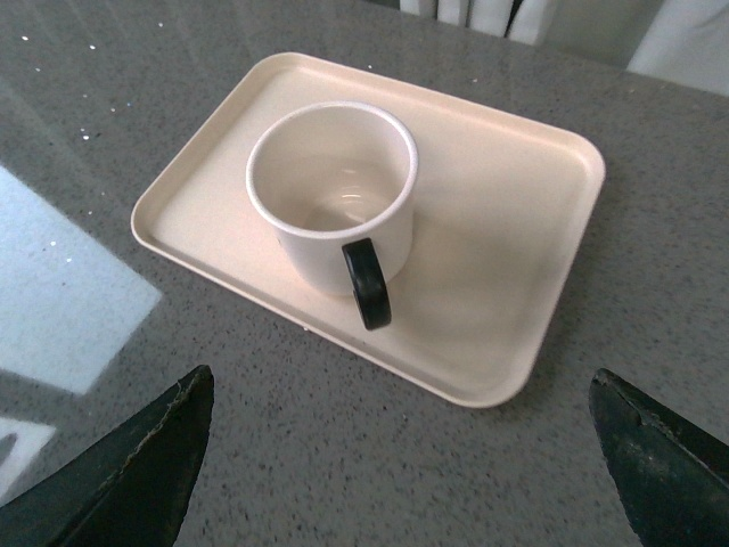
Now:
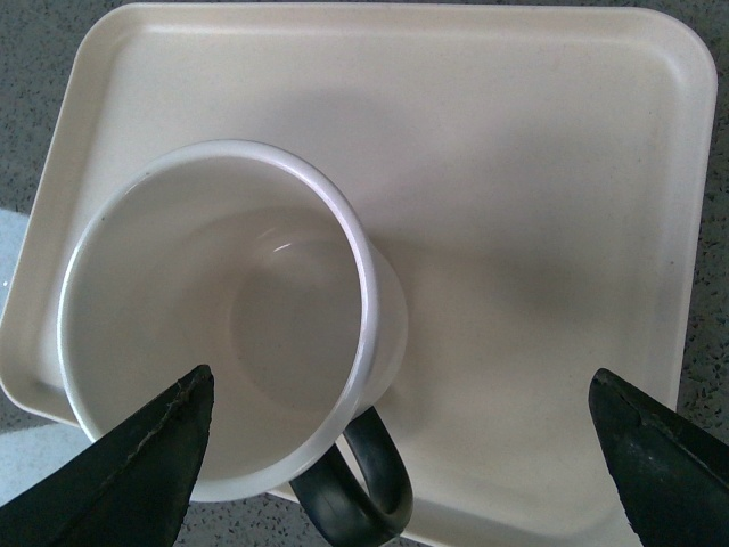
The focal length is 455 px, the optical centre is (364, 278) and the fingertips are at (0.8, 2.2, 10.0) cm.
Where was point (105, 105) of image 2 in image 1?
[257, 99]
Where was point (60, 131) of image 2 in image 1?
[228, 102]
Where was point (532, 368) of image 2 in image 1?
[474, 296]
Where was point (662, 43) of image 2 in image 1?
[583, 154]
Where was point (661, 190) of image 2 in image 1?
[567, 223]
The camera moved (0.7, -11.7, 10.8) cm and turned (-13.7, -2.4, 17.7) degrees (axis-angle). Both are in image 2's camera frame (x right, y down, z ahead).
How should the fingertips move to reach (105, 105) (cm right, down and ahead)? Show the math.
In image 1: (257, 99)
Lens distortion: small
Without the rotation = (257, 99) rotated by (13.7, 2.4, -17.7) degrees = (192, 8)
Parallax in y = 8 - 105 = -97 px
Pixels from centre = 8 - 278 = -270 px
Depth = (focal length * move down - pixels from centre * move ahead) / parallax = (455 * (-11.7) - (-270) * 10.8) / (-97) = (-5323.5 - (-2916)) / (-97) = -2407.5 / (-97) = 24.8 cm
Right of the camera ≈ -14.4 cm
Down from the camera ≈ -9.5 cm
Offset = (right, down, depth) - fingertips = (-14.4, -9.5, 24.8) - (0.8, 2.2, 10.0) = (-15.2, -11.7, 14.8) cm
Is that point where the fingertips would close? no
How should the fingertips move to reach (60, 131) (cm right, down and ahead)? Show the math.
In image 1: (228, 102)
Lens distortion: small
Without the rotation = (228, 102) rotated by (13.7, 2.4, -17.7) degrees = (164, 23)
Parallax in y = 23 - 131 = -108 px
Pixels from centre = 23 - 278 = -255 px
Depth = (focal length * move down - pixels from centre * move ahead) / parallax = (455 * (-11.7) - (-255) * 10.8) / (-108) = (-5323.5 - (-2754)) / (-108) = -2569.5 / (-108) = 23.8 cm
Right of the camera ≈ -16.1 cm
Down from the camera ≈ -7.8 cm
Offset = (right, down, depth) - fingertips = (-16.1, -7.8, 23.8) - (0.8, 2.2, 10.0) = (-16.9, -10.0, 13.8) cm
Is that point where the fingertips would close? no
